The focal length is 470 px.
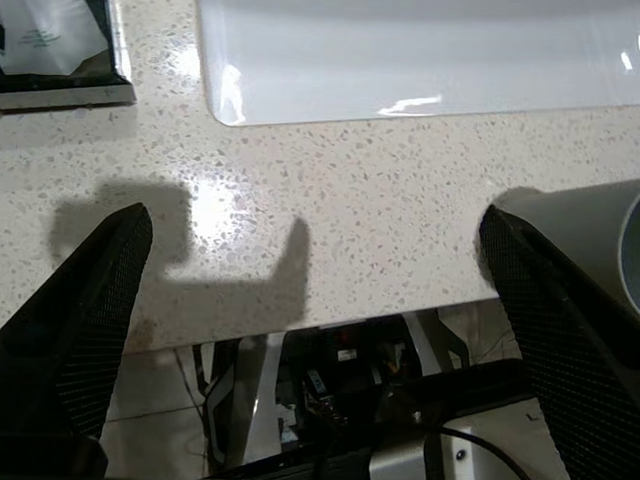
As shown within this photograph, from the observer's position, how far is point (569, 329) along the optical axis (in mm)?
93

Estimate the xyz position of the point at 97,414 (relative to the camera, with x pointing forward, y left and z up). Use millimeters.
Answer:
(93, 47, -37)

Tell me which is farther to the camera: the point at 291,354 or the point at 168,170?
the point at 291,354

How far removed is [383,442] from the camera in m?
0.399

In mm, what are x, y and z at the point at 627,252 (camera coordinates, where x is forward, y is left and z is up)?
(293, -183, -7)

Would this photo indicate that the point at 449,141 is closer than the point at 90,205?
No

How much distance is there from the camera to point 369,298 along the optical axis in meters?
0.307

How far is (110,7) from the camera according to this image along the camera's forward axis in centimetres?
22.9

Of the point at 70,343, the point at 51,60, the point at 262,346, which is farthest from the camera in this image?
the point at 262,346

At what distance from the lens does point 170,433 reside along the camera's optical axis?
3.748 feet

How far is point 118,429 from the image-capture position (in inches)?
43.14

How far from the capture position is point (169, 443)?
1.145 metres

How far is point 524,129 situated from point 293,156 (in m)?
0.168

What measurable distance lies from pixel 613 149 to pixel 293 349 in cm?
71.7

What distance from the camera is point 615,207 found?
0.762 feet

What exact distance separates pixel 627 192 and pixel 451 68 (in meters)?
0.279

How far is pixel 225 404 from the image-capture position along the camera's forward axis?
936 mm

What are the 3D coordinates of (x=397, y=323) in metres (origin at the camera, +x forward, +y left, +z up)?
(1.025, -0.164, -0.182)

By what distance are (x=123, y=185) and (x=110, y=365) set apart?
18.3cm

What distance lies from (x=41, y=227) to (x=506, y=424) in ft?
1.301

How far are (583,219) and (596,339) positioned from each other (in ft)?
0.599

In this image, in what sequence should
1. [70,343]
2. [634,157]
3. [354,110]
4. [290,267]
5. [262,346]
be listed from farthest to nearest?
1. [262,346]
2. [354,110]
3. [634,157]
4. [290,267]
5. [70,343]

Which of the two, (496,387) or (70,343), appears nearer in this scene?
(70,343)
